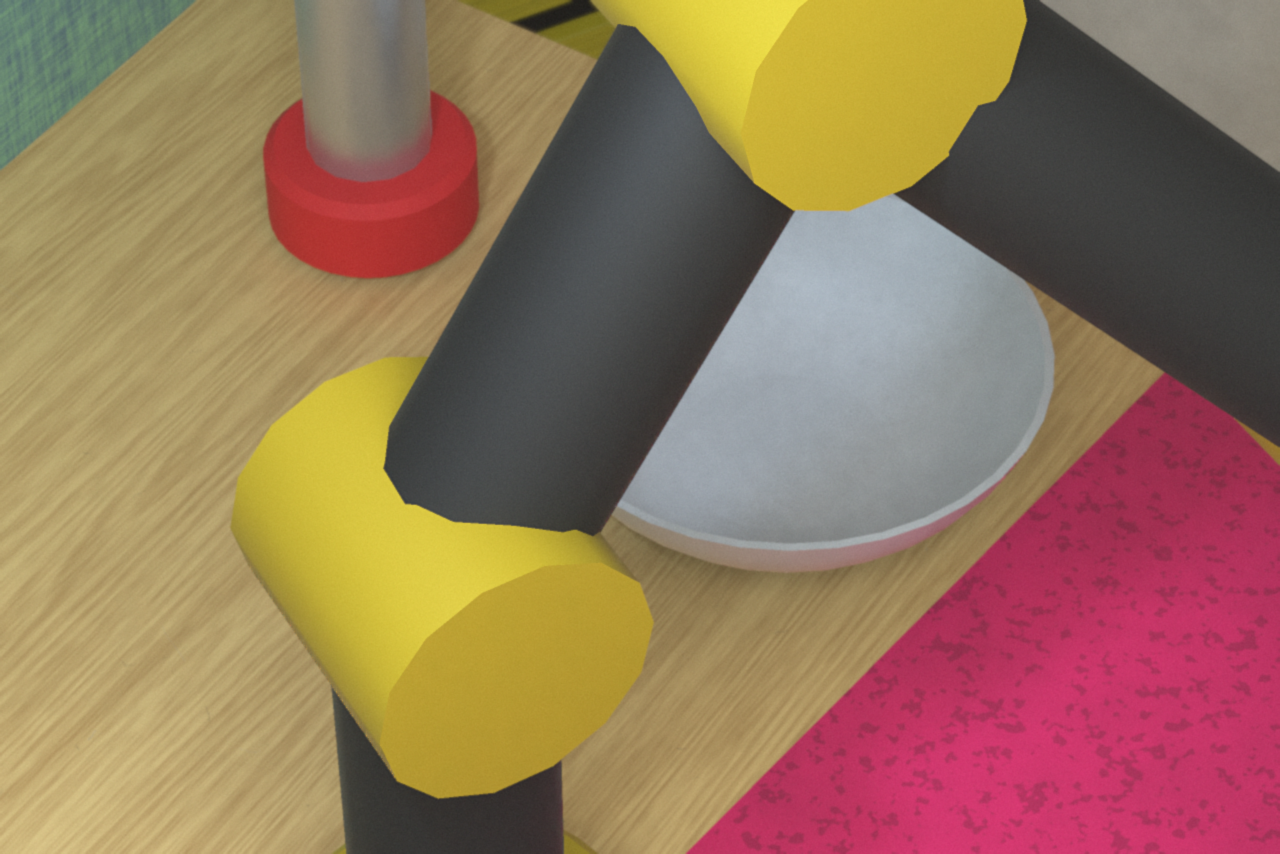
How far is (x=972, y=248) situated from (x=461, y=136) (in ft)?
0.621

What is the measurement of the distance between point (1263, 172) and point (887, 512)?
311 millimetres

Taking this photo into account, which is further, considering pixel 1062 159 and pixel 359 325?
pixel 359 325

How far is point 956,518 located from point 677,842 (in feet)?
0.454

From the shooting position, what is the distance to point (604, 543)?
1.008 metres

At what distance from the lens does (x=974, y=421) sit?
4.304 feet

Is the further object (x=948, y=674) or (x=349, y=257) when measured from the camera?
(x=349, y=257)

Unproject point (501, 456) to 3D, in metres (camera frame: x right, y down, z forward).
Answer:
(-0.034, 0.007, 0.979)

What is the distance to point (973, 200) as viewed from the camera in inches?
38.20

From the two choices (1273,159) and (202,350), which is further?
(1273,159)

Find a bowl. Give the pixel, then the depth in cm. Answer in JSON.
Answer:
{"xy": [849, 399], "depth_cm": 133.8}

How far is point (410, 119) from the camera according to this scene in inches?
53.50

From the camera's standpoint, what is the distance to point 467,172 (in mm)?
1379

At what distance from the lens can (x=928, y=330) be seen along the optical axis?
134.0cm

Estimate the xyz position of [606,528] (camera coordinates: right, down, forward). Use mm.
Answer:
(-11, 34, 1302)

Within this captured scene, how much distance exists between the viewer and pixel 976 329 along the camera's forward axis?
4.354ft

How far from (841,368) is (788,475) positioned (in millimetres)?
54

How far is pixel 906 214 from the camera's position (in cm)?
134.1
